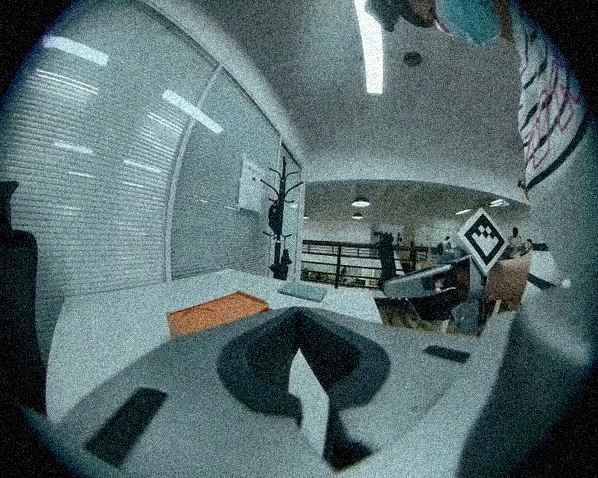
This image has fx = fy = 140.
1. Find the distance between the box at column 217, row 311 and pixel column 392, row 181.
297.9 cm.
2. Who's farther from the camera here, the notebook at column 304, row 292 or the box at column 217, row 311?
The notebook.
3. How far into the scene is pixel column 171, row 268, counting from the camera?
63.5 cm.
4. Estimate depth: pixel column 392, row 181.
218.8 cm.
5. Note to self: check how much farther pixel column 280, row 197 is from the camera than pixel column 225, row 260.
22.0 cm.
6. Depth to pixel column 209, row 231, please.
88.6 cm.
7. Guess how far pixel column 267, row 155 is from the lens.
146.0 cm.
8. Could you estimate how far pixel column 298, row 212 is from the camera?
254.4 cm.
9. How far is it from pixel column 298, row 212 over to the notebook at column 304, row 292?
202.2 cm.
